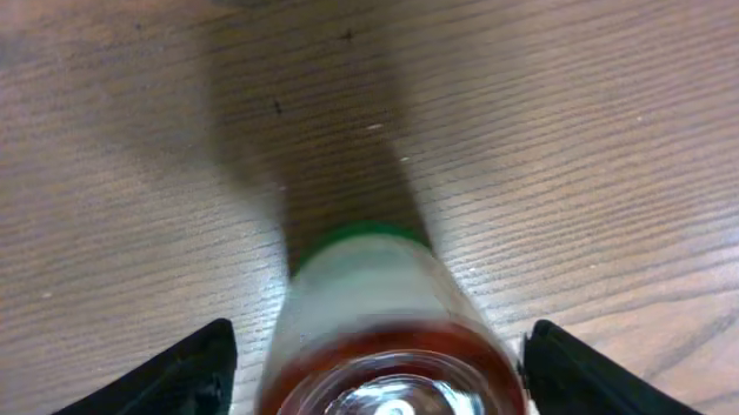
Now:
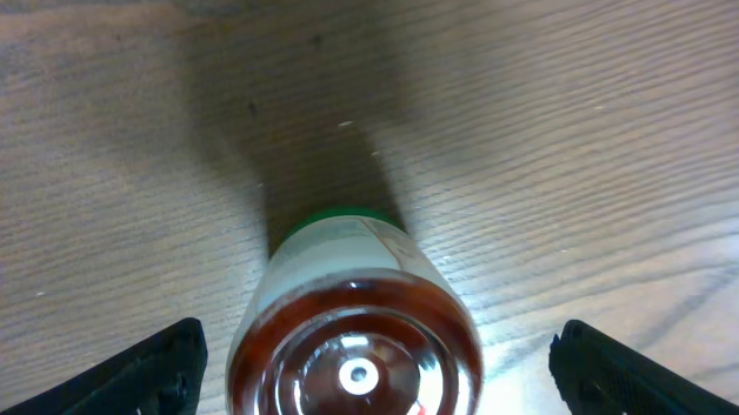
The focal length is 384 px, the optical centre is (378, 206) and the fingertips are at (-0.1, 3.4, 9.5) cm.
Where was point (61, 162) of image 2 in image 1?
[74, 158]
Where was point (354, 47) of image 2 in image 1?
[389, 44]
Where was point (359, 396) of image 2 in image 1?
out of view
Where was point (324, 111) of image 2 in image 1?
[353, 112]
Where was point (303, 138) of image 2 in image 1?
[330, 139]
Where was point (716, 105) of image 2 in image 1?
out of view
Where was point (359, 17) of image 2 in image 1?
[395, 12]
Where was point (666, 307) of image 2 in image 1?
[694, 327]
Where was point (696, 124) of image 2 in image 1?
out of view
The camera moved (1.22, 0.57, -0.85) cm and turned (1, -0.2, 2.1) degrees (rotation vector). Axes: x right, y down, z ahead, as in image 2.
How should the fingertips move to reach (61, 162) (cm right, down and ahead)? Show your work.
Same point in image 1: (74, 158)
Lens distortion: small
With the camera's turn undone = (74, 158) rotated by (-1, 0.2, -2.1) degrees = (75, 176)
Shift in x = 75 - 61 = 14 px
Pixels from centre = 75 - 378 = -303 px
Depth = (focal length * move right - pixels from centre * move ahead) / shift = (384 * 1.22 - (-303) * (-0.85)) / 14 = (468.48 - 257.55) / 14 = 210.93 / 14 = 15.1 cm
Right of the camera ~ -12.7 cm
Down from the camera ~ -1.7 cm
Offset = (right, down, depth) - fingertips = (-12.7, -1.7, 15.1) - (-0.1, 3.4, 9.5) = (-12.6, -5.1, 5.6) cm
Between the fingers? no
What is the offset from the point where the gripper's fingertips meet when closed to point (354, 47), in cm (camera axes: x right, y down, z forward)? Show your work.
Same point in image 1: (389, 44)
Lens distortion: small
With the camera's turn undone = (389, 44) rotated by (-1, 0.2, -2.1) degrees = (384, 52)
Shift in x = 384 - 354 = 30 px
Pixels from centre = 384 - 378 = 6 px
Depth = (focal length * move right - pixels from centre * move ahead) / shift = (384 * 1.22 - 6 * (-0.85)) / 30 = (468.48 - (-5.1)) / 30 = 473.58 / 30 = 15.8 cm
Right of the camera = (x - centre x) * depth / focal length = (354 - 378) * 15.8 / 384 = -1.0 cm
Down from the camera = (y - centre y) * depth / focal length = (47 - 206) * 15.8 / 384 = -6.5 cm
Offset = (right, down, depth) - fingertips = (-1.0, -6.5, 15.8) - (-0.1, 3.4, 9.5) = (-0.9, -9.9, 6.3) cm
Between the fingers? no
